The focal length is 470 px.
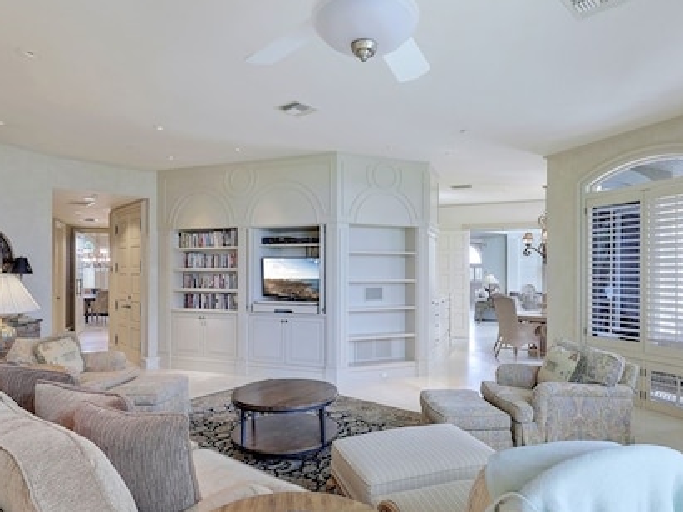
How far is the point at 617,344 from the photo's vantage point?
16.3 feet

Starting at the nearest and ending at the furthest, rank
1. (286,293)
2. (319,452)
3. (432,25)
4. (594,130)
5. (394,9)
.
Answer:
(394,9) → (432,25) → (319,452) → (594,130) → (286,293)

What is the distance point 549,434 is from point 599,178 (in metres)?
3.21

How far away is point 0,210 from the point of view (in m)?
5.53

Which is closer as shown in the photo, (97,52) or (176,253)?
(97,52)

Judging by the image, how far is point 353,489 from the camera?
7.64 ft

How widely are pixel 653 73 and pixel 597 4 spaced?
1.24 metres

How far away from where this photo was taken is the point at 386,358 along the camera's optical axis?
20.9ft

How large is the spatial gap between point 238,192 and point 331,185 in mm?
1399

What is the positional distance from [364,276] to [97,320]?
1028 centimetres

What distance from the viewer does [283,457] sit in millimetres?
3390

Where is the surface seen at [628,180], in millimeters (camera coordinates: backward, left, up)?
(-5125, -3139, 818)

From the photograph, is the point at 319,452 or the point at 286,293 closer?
the point at 319,452

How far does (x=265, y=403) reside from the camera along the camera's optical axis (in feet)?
11.5

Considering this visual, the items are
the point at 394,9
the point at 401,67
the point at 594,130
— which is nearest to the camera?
the point at 394,9

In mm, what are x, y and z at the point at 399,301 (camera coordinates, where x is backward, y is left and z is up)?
(-6527, -813, -640)

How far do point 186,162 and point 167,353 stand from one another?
274 cm

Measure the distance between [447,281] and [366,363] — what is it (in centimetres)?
406

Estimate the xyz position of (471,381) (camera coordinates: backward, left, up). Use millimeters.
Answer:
(-6041, -1683, -1628)

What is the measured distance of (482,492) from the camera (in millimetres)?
1298

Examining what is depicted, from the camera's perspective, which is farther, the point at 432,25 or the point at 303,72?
the point at 303,72

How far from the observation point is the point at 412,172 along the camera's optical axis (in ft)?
20.9

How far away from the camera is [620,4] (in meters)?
2.59
